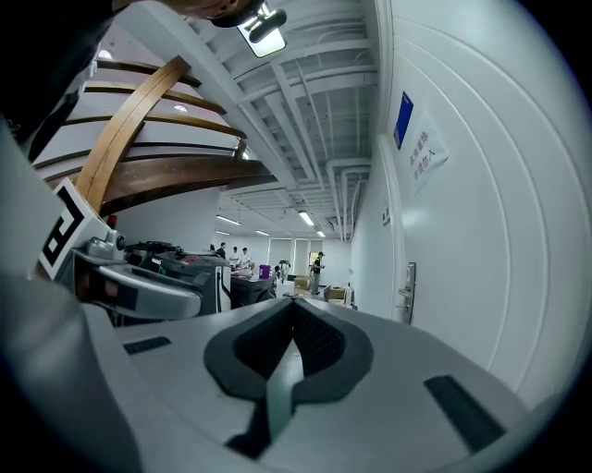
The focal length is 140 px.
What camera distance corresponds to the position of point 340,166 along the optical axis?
5.367 feet

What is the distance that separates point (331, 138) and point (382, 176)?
69.1 centimetres

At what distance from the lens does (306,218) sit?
370.2 cm

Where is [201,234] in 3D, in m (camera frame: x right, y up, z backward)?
(-1.765, -0.042, -2.368)

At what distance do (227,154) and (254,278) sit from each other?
2.767 m

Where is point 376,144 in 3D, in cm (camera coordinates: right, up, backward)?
(72.8, 77.3, -101.1)

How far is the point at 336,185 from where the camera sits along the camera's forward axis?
198.0 cm

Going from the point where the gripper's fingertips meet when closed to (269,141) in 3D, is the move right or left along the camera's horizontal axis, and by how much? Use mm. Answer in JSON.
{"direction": "left", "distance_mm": 276}

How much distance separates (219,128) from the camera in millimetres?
965

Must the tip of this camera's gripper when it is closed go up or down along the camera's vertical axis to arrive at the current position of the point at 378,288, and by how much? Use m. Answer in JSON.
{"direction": "down", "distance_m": 0.447}

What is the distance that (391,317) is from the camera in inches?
24.33

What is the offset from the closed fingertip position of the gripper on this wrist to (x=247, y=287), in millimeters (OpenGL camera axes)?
(-508, -560, -1326)

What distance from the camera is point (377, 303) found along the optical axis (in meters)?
1.038

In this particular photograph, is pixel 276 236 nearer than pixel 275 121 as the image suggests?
No

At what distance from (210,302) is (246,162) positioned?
147.8cm

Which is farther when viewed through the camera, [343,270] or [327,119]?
[343,270]

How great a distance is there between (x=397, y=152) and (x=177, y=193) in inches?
100.28

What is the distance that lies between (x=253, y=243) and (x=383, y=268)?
4.710m

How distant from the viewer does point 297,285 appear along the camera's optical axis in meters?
4.782

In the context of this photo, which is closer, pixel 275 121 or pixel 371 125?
pixel 371 125

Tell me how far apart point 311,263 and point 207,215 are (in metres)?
3.537

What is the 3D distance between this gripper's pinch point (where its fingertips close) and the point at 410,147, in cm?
76.2

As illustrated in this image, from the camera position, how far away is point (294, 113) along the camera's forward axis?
0.951 m

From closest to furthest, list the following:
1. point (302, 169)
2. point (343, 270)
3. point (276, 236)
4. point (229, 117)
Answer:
1. point (229, 117)
2. point (302, 169)
3. point (343, 270)
4. point (276, 236)

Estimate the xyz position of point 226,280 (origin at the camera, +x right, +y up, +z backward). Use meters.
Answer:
(-0.655, -0.466, -1.228)

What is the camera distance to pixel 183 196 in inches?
77.63

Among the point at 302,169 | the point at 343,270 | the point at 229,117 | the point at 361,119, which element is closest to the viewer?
the point at 229,117
